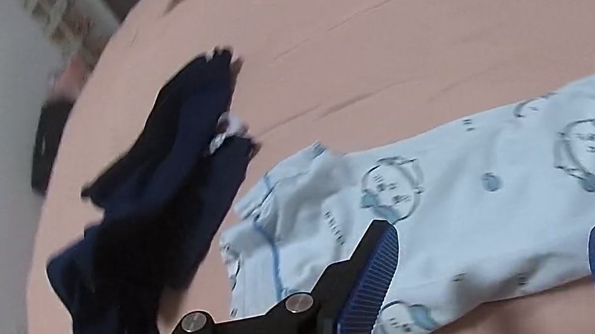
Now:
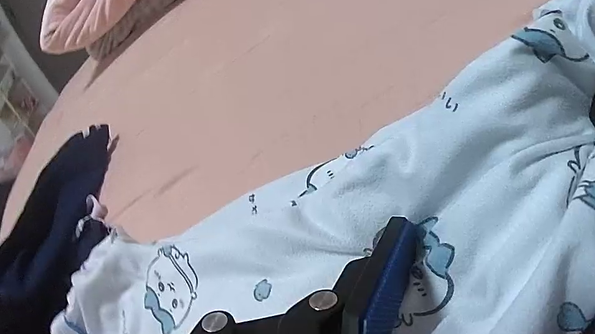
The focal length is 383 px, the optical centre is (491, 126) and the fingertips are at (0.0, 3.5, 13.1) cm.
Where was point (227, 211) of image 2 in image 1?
[442, 130]
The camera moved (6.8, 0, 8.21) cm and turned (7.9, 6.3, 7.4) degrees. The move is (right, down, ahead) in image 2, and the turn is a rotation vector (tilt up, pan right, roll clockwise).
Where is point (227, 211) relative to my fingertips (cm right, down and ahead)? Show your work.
Same point in image 1: (442, 130)
Lens distortion: too large to triangulate
Depth ~ 13.3 cm
Right of the camera ~ -11.3 cm
Down from the camera ~ 3.7 cm
Offset = (right, down, depth) - fingertips = (-11.3, 3.7, 13.3) - (0.0, 3.5, 13.1) = (-11.3, 0.2, 0.2) cm
Between the fingers? no
